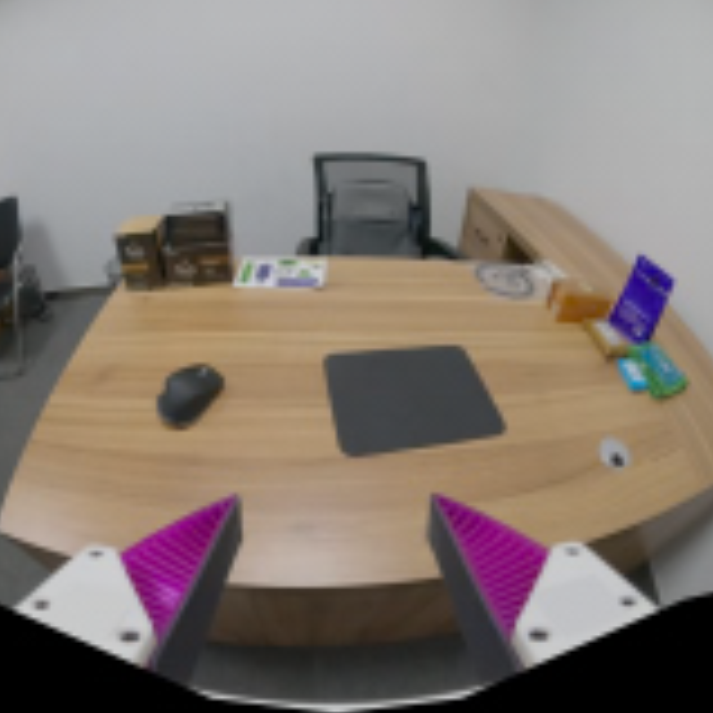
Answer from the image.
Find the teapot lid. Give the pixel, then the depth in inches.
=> No teapot lid in view, so I can't say.
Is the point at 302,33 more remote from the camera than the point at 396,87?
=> nope
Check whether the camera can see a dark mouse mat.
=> yep
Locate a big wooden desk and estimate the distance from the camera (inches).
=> 284,486, 18.4 in
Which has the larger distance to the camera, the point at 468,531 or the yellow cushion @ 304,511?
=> I can't spot any yellow cushion.
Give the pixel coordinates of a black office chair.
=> 374,204
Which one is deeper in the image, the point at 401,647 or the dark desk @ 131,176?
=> I can't answer that: there isn't a dark desk in the photo.
